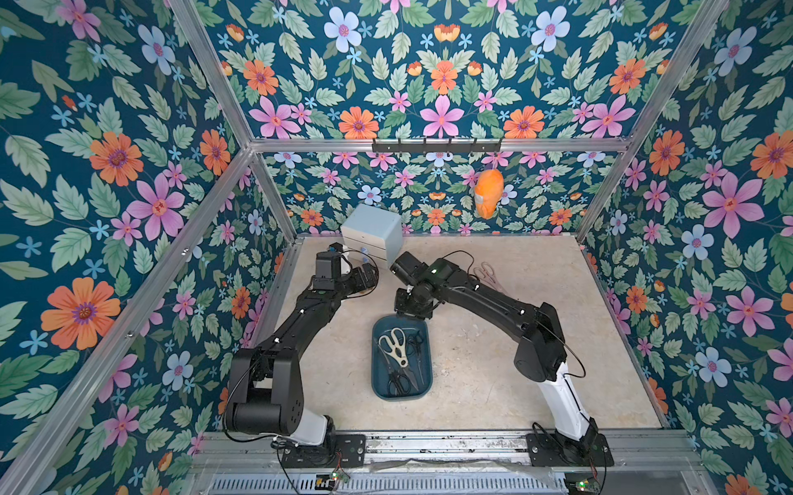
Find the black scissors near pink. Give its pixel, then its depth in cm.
(417, 338), 93.4 cm
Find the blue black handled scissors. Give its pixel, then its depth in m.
(395, 385), 0.846 m
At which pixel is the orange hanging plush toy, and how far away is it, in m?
(489, 193), 0.988 m
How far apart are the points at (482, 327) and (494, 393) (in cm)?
20.0
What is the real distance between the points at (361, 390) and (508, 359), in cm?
44.0
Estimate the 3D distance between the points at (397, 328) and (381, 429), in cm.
27.6
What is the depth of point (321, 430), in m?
0.640
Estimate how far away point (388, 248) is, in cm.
103.5
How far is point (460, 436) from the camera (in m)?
0.782
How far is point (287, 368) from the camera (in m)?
0.443
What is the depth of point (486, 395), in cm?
84.2
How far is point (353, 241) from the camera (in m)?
1.066
